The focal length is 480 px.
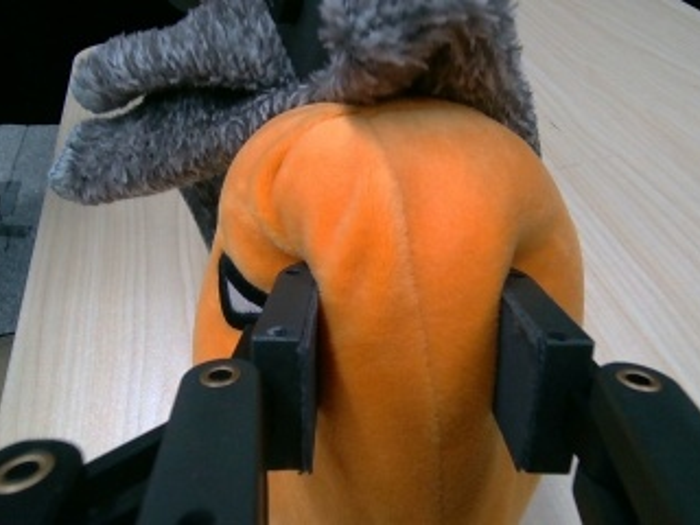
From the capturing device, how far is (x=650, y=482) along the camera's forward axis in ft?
0.163

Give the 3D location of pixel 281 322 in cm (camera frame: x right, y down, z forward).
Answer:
(-1.1, 0.9, 7.3)

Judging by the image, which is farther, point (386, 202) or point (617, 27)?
point (617, 27)

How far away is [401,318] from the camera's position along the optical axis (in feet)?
0.255

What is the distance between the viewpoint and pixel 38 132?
1.503m

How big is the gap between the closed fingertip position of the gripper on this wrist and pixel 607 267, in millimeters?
190

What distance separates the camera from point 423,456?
81 millimetres

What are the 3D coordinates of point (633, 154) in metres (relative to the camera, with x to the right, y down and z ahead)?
(0.192, -0.074, 0.320)

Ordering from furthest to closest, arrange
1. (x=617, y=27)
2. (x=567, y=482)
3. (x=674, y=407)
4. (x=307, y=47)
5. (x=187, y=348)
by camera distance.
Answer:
(x=617, y=27) > (x=187, y=348) > (x=567, y=482) > (x=307, y=47) > (x=674, y=407)

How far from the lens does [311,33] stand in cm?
10.6

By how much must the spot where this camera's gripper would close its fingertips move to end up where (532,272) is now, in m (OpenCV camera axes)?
(0.029, -0.004, -0.014)

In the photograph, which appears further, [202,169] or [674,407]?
[202,169]

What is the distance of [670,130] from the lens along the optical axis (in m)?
0.339

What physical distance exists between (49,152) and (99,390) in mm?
1519

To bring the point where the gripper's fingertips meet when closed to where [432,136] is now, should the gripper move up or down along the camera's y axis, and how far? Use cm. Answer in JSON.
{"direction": "up", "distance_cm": 2.9}

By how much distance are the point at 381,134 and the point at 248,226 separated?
32mm

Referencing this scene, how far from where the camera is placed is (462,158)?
0.083m

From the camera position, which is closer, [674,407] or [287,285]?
[674,407]

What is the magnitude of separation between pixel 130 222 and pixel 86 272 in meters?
0.040

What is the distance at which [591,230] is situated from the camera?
0.892 ft

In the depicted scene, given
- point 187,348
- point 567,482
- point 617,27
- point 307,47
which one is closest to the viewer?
point 307,47

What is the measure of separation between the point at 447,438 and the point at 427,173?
0.045 meters

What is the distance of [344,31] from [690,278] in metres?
0.242

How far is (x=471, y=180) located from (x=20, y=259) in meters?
1.355

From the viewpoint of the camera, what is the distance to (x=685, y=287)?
0.800 ft

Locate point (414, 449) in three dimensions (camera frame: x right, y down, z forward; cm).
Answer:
(1.1, 3.2, 8.0)

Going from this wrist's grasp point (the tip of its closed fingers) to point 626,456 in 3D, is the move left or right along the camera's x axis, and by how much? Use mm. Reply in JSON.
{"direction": "right", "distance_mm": 23}
